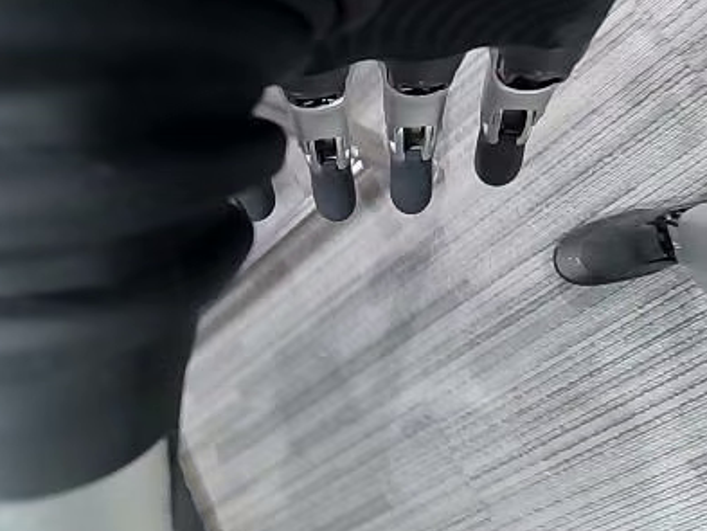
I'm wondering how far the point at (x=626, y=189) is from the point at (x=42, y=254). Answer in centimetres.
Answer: 65.5 centimetres
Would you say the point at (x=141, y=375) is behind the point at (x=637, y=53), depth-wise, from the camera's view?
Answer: nope
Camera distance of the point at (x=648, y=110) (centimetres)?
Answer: 59.6 centimetres
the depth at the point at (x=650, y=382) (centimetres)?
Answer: 62.5 centimetres
